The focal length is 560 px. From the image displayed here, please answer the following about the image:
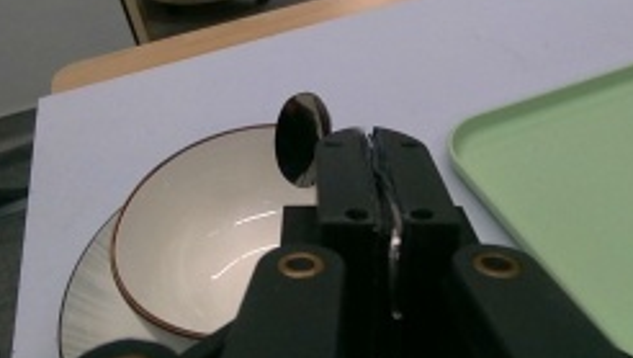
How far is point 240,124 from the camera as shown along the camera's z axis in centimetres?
39.2

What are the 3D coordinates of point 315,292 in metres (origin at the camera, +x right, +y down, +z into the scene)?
(0.000, 0.014, 0.068)

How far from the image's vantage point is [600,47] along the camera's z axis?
1.365 feet

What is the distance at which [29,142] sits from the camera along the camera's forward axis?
1450mm

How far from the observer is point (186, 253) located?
0.259 m

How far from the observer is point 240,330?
0.203 ft

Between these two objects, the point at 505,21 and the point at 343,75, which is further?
the point at 505,21

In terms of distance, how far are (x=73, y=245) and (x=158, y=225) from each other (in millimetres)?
107

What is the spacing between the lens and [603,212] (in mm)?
296

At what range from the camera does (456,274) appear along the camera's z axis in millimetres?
72

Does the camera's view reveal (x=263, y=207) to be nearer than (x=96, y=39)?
Yes

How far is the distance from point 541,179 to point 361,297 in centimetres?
26.4

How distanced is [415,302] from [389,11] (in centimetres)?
45.0

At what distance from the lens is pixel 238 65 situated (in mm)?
454

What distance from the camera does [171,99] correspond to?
16.80 inches

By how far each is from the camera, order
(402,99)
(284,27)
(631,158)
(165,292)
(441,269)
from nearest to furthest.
(441,269), (165,292), (631,158), (402,99), (284,27)

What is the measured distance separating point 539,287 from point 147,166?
331mm

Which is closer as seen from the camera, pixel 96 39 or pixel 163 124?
pixel 163 124

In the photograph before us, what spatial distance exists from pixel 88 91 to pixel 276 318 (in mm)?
434

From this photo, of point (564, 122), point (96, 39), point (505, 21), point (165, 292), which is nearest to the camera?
point (165, 292)

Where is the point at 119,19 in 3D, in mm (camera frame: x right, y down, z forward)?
(-496, -402, 1375)

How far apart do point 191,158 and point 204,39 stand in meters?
0.313

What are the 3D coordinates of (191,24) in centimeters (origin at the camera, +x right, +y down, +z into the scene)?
(-41.0, -50.6, 179.6)
